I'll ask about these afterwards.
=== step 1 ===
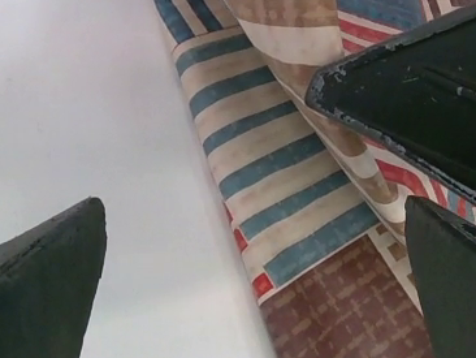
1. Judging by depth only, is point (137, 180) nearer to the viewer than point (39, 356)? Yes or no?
No.
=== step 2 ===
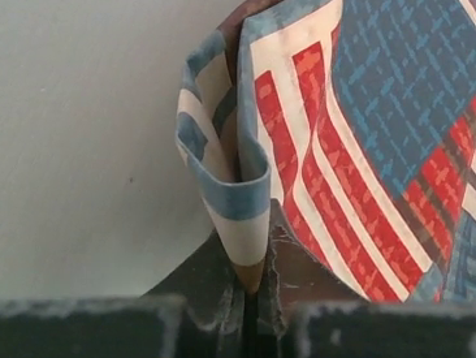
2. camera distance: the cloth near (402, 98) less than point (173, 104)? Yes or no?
No.
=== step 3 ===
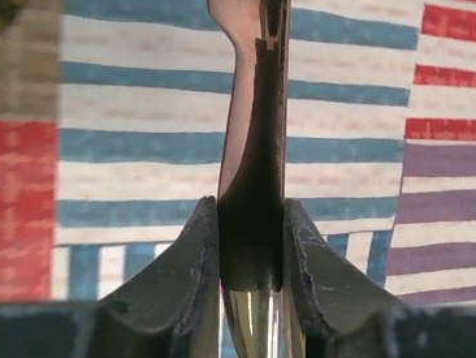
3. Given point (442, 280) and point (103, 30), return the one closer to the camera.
Looks like point (103, 30).
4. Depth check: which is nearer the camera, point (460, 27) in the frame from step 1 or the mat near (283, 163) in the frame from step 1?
Point (460, 27) in the frame from step 1 sits closer.
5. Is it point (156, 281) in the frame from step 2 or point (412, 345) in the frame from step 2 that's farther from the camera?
Looks like point (156, 281) in the frame from step 2.
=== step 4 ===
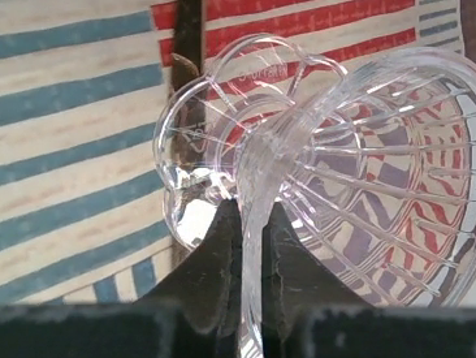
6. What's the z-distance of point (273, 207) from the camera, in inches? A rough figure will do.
Roughly 5 inches from the viewpoint.
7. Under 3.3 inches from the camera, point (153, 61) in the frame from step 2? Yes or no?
No.
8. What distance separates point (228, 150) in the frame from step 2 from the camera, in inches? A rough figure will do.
Point (228, 150) in the frame from step 2 sits about 5 inches away.
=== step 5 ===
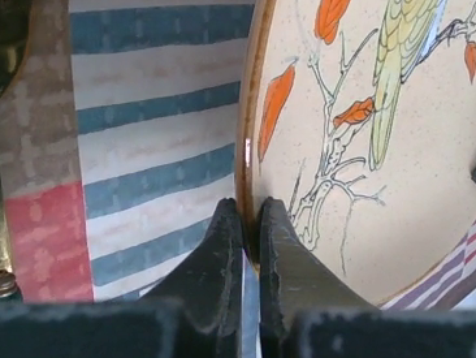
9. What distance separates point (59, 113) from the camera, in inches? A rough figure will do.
It's 6 inches away.
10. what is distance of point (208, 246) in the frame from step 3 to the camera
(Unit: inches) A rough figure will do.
I'd say 4 inches.
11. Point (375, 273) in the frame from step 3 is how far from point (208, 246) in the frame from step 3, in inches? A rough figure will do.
Straight line: 6 inches.
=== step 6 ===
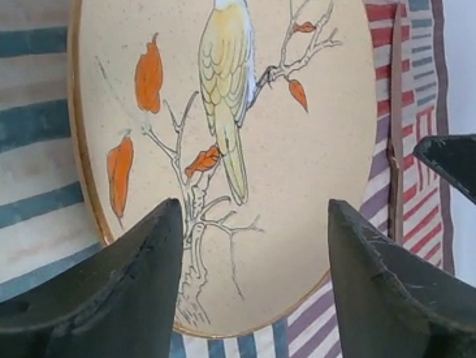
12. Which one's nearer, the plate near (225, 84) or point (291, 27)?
Going with the plate near (225, 84).
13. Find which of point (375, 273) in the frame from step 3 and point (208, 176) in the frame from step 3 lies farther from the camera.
It's point (375, 273) in the frame from step 3.
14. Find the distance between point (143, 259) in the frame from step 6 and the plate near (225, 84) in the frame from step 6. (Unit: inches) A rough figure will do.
Around 5 inches.
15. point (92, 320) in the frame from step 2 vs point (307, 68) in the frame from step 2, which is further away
Point (307, 68) in the frame from step 2, it's more distant.
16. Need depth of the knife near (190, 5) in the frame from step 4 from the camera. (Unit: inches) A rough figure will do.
Looks like 10 inches.
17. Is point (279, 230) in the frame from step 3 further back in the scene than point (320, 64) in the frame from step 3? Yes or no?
No.
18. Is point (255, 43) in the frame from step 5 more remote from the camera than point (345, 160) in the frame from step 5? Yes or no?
No.
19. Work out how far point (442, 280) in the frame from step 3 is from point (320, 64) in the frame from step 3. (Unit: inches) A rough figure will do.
roughly 5 inches
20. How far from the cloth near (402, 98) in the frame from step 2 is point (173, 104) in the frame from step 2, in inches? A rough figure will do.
Approximately 5 inches.
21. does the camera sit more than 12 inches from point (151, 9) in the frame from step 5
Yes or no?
No.
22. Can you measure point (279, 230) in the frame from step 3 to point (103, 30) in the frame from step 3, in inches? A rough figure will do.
They're about 4 inches apart.
